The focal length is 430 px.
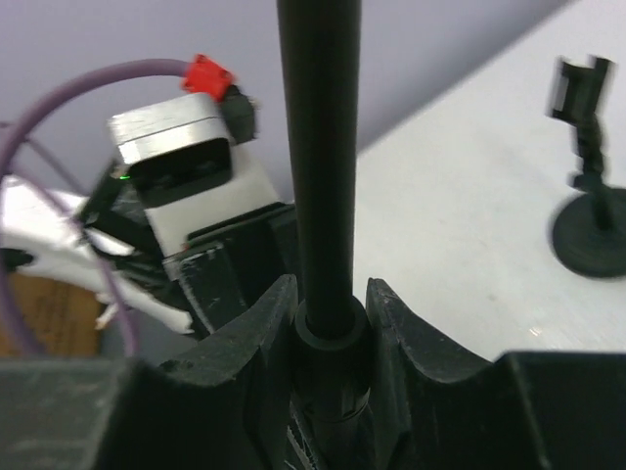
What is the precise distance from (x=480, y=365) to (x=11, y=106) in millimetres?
727

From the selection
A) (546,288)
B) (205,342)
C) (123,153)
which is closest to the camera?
(205,342)

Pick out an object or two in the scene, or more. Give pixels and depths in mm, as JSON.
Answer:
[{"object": "short disc-based stand", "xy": [606, 230], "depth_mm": 447}]

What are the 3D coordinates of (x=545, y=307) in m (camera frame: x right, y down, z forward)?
(0.262, 0.082, 0.461)

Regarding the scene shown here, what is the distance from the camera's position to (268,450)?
8.0 cm

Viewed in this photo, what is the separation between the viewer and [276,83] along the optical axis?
68.6cm

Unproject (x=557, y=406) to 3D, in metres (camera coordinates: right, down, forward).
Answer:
(0.018, 0.013, 0.030)

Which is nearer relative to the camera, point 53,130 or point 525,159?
point 525,159

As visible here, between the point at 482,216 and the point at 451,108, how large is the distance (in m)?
0.235

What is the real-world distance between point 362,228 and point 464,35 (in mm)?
380

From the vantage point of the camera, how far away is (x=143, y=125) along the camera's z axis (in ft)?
0.544

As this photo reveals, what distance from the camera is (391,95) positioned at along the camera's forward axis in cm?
75.5

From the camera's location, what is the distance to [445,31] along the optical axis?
69.9 cm

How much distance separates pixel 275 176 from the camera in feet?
2.660

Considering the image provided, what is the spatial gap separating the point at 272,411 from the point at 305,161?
4.9 cm

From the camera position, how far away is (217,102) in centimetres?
17.7

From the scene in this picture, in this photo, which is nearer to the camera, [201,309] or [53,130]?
[201,309]

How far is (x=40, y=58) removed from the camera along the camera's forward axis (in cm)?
57.9
